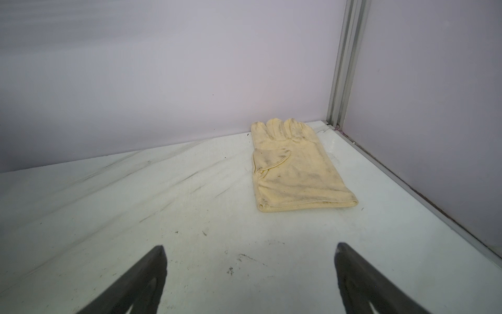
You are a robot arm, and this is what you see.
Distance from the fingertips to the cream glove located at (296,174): twenty centimetres.
